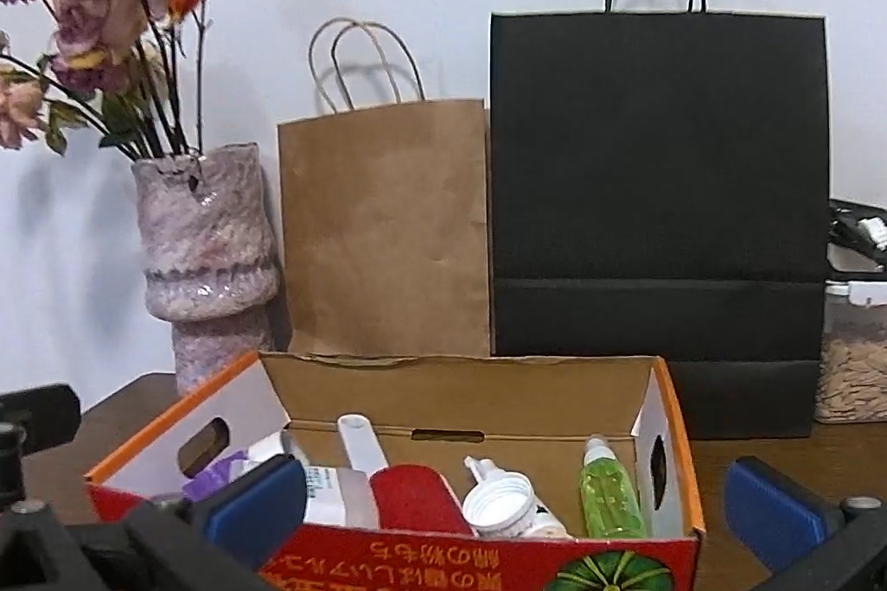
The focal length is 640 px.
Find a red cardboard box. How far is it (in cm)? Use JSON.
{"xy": [523, 412], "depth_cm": 50.2}
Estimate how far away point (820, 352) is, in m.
0.479
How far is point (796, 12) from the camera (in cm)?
50.4
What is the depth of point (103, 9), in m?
0.374
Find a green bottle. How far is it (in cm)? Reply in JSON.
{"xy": [604, 483], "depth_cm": 38.6}
